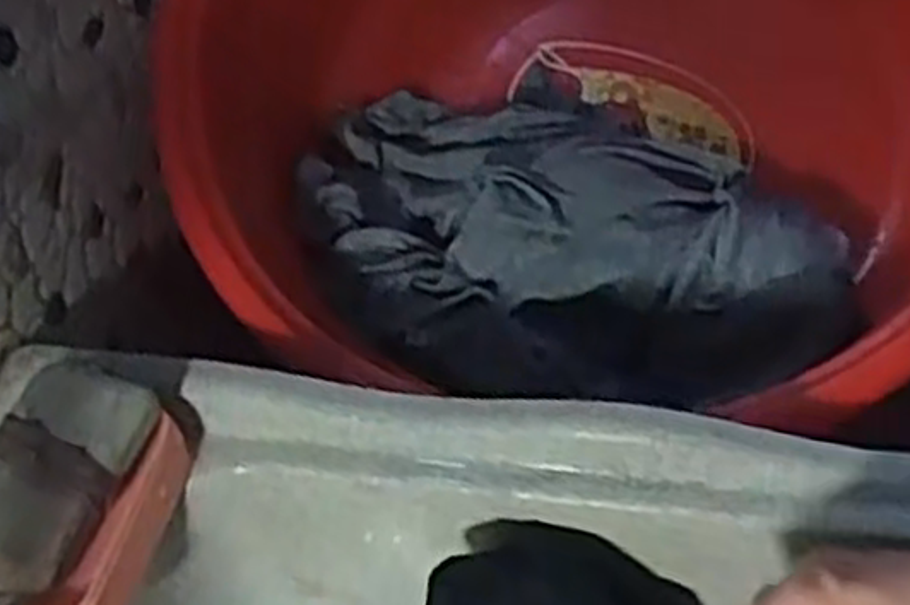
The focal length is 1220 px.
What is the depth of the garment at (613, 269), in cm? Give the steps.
Edge pixels: (305, 231), (853, 269)
Physical size ≈ 34.2 cm
Size in the image = √((853 − 305)² + (269 − 231)²) = 549 px
Depth = focal length × physical size ÷ size in the image = 1220 × 34.2 ÷ 549 = 76.0 cm
